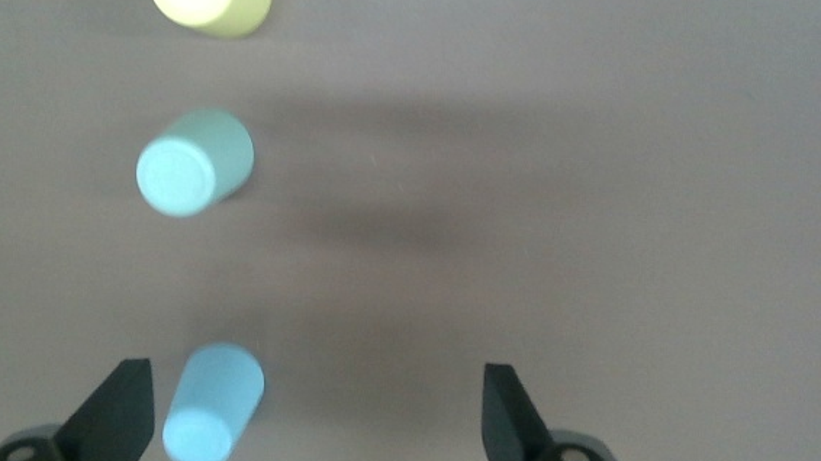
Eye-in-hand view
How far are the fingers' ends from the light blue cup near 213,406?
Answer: 33.7 centimetres from the fingertips.
